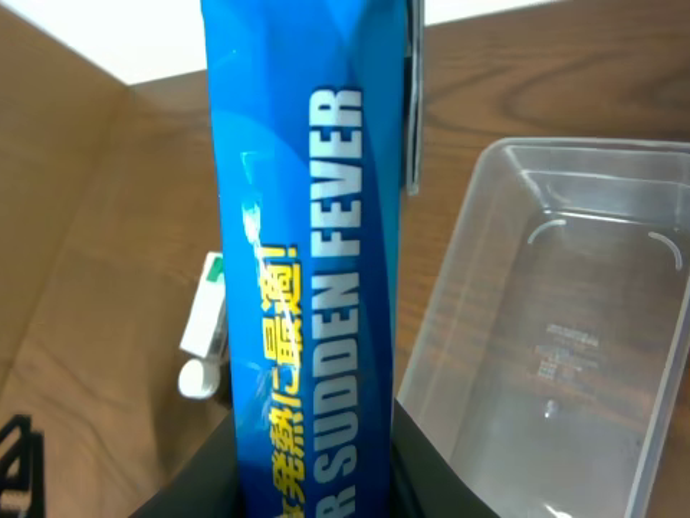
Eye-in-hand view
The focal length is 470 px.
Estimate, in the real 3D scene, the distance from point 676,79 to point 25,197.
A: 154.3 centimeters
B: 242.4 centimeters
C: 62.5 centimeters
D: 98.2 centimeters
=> D: 98.2 centimeters
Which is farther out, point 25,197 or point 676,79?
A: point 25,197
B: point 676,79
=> A: point 25,197
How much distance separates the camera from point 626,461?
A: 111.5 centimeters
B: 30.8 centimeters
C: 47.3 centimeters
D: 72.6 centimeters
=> B: 30.8 centimeters
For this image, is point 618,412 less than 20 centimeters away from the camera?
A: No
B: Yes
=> A: No
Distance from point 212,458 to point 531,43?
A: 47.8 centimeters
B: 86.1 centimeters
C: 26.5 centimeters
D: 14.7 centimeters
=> A: 47.8 centimeters
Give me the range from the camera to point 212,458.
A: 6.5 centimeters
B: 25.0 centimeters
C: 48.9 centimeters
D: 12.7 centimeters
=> A: 6.5 centimeters
